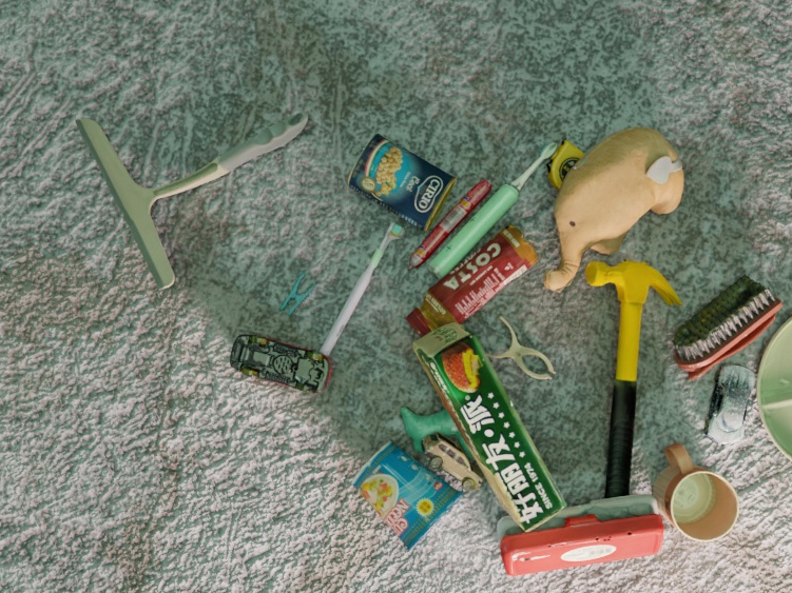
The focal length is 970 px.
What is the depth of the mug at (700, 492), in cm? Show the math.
Edges: (661, 472), (731, 528)
Physical size: about 11.0 cm
Size in the image = sqrt((731 - 661)^2 + (528 - 472)^2) = 90 px
Depth = focal length * physical size / size in the image = 970 * 11.0 / 90 = 118.6 cm
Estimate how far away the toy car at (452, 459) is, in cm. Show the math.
Edges: (422, 440), (481, 486)
Physical size: about 9.0 cm
Size in the image = sqrt((481 - 422)^2 + (486 - 440)^2) = 75 px
Depth = focal length * physical size / size in the image = 970 * 9.0 / 75 = 116.4 cm
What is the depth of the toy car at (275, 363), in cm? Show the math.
Edges: (231, 349), (329, 376)
Physical size: about 12.3 cm
Size in the image = sqrt((329 - 231)^2 + (376 - 349)^2) = 102 px
Depth = focal length * physical size / size in the image = 970 * 12.3 / 102 = 117.0 cm
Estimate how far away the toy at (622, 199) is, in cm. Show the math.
Edges: (544, 281), (684, 181)
Physical size: about 20.8 cm
Size in the image = sqrt((684 - 544)^2 + (281 - 181)^2) = 172 px
Depth = focal length * physical size / size in the image = 970 * 20.8 / 172 = 117.3 cm
